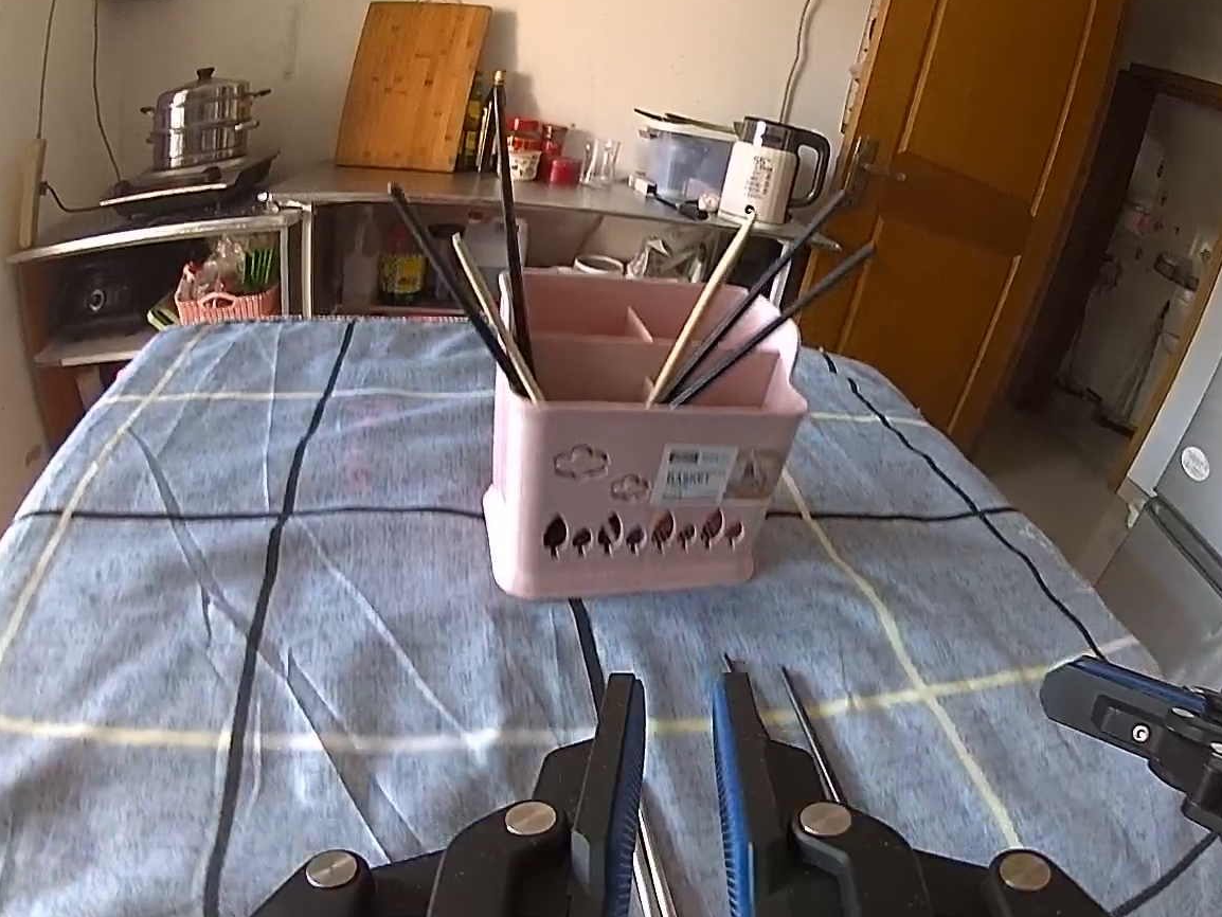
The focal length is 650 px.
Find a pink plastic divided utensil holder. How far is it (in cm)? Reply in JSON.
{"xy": [607, 497], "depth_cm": 30.8}
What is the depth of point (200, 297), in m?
0.972
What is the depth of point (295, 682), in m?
0.243
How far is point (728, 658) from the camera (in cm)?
31.8
